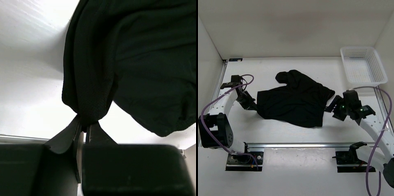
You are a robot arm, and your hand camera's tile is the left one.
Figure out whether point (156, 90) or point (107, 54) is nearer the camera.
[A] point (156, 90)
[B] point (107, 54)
B
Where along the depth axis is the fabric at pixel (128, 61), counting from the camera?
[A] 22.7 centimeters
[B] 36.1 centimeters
A
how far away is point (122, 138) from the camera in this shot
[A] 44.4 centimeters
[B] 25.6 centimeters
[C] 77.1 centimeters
A
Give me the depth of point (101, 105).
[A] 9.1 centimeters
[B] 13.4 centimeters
B
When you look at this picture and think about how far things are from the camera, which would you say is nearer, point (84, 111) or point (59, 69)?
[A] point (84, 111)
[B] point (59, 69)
A
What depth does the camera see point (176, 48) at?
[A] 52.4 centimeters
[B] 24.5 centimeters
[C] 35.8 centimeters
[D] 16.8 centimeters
B
